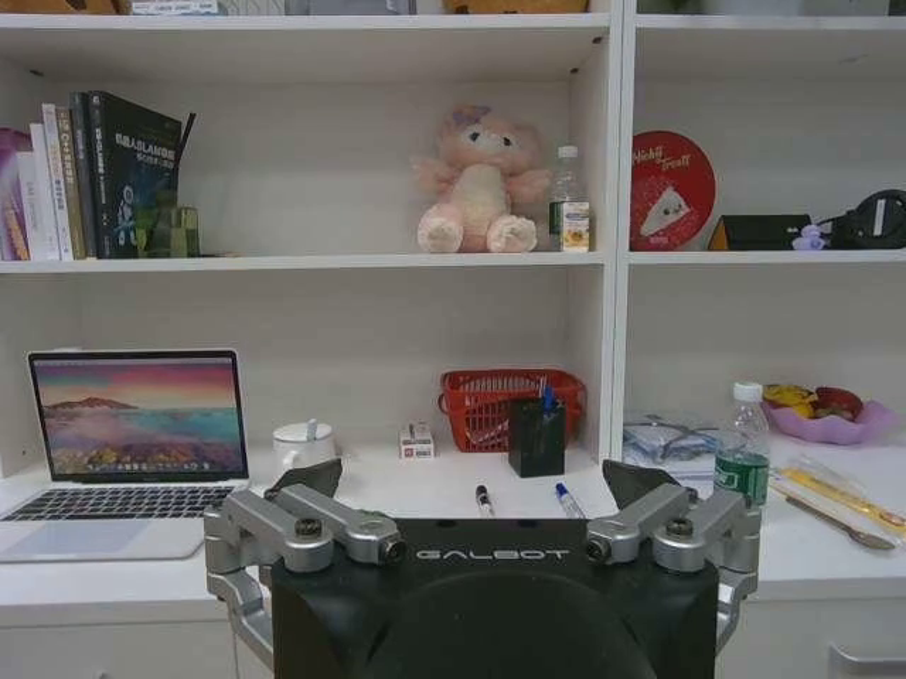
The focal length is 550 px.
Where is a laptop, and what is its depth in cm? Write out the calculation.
Location: (143, 432)
Opposite edges: (46, 457), (246, 453)
Apparent size = √((246 − 46)² + (457 − 453)²) = 200 px
True size ≈ 30.4 cm
Depth = focal length × true size ÷ apparent size = 550 × 30.4 ÷ 200 = 83.6 cm
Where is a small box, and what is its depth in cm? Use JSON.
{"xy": [416, 442], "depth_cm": 97.7}
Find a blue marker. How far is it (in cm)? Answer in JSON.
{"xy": [564, 495], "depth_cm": 78.8}
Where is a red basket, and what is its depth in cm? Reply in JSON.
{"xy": [476, 396], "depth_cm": 95.6}
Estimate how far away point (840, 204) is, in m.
1.10
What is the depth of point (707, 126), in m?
1.07
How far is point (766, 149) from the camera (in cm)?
108.3
